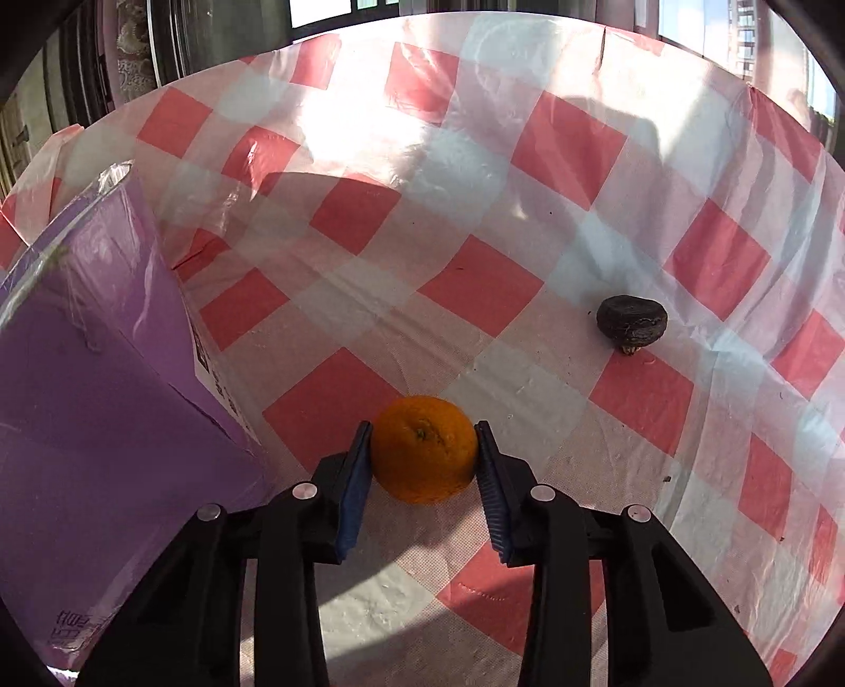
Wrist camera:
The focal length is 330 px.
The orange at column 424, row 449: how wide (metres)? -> 0.035 metres
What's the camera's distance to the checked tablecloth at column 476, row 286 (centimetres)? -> 18.8 centimetres
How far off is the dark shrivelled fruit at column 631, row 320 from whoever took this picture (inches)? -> 5.6 inches
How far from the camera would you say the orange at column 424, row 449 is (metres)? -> 0.093 metres
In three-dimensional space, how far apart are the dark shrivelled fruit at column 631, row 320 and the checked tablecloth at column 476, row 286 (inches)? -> 3.6 inches
